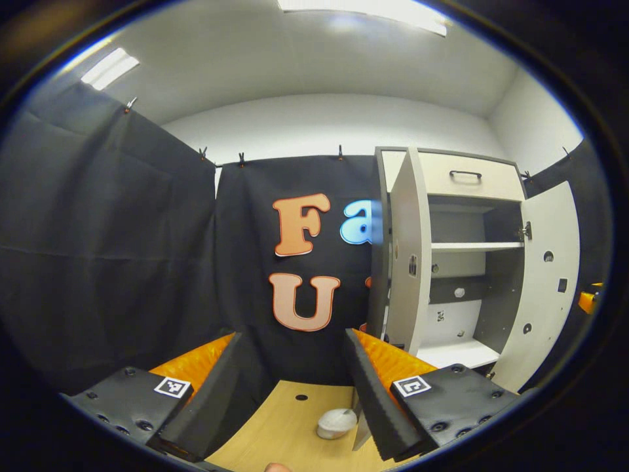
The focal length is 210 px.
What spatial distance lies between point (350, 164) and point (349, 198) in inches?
2.73

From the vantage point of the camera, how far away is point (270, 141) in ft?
1.765

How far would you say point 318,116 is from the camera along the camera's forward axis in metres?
0.537

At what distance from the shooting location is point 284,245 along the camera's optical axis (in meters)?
0.324

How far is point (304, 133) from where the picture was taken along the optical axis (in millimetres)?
530

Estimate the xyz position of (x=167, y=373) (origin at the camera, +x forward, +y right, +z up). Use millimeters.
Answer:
(62, -70, -78)

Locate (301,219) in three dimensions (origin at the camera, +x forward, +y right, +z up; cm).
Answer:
(32.5, -2.1, 3.0)

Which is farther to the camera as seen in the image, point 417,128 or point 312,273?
point 417,128

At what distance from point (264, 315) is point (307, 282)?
0.325 ft

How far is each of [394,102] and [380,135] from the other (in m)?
0.198

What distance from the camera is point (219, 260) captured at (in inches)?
12.91

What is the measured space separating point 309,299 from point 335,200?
0.593 feet

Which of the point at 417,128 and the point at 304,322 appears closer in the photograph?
the point at 304,322

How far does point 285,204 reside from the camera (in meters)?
0.330

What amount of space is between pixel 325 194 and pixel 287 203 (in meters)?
0.064

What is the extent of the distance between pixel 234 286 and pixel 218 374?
0.864 ft

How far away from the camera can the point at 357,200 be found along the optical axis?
0.321 metres

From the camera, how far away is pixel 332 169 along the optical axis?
0.330 meters

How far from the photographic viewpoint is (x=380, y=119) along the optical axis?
0.515m

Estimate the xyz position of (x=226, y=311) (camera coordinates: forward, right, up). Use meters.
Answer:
(0.316, -0.149, -0.149)
